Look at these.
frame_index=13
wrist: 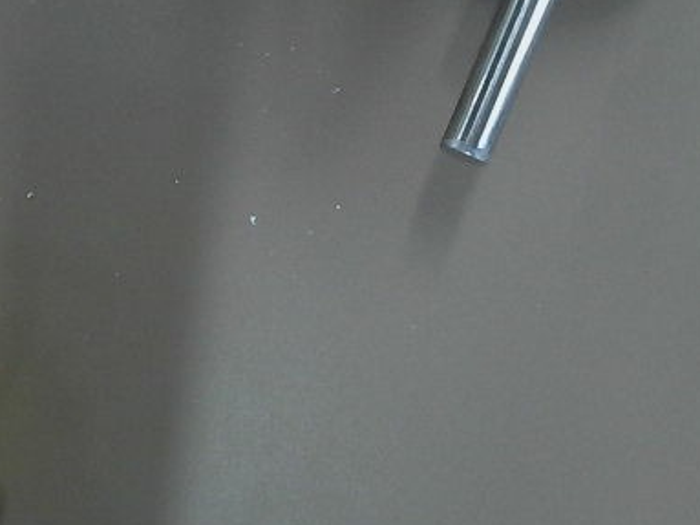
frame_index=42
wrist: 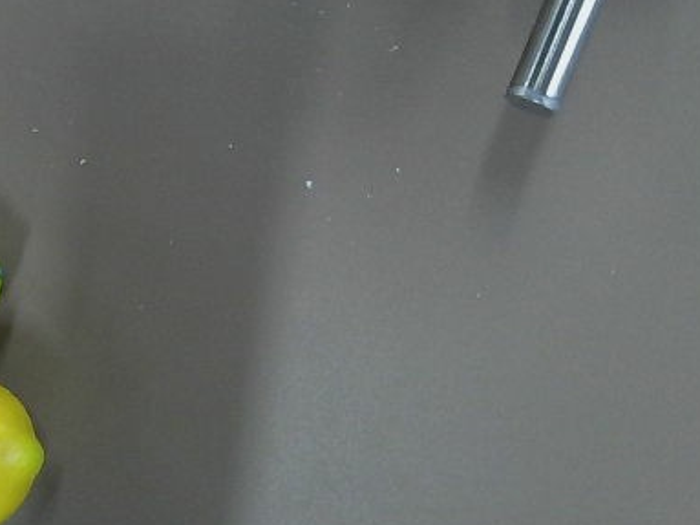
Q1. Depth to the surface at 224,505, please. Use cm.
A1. 37.2cm.

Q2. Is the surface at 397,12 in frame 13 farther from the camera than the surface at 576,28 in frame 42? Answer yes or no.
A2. Yes.

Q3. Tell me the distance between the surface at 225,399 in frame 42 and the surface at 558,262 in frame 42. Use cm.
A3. 15.1cm.

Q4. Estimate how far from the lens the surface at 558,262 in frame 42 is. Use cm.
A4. 35.3cm.

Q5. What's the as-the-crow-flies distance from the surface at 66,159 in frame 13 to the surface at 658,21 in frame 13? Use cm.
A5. 25.7cm.

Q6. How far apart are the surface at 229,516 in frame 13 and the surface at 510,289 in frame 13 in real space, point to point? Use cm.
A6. 15.9cm.

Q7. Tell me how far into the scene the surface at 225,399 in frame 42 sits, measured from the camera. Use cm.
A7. 36.5cm.

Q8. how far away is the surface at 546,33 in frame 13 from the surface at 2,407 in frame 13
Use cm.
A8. 28.5cm.

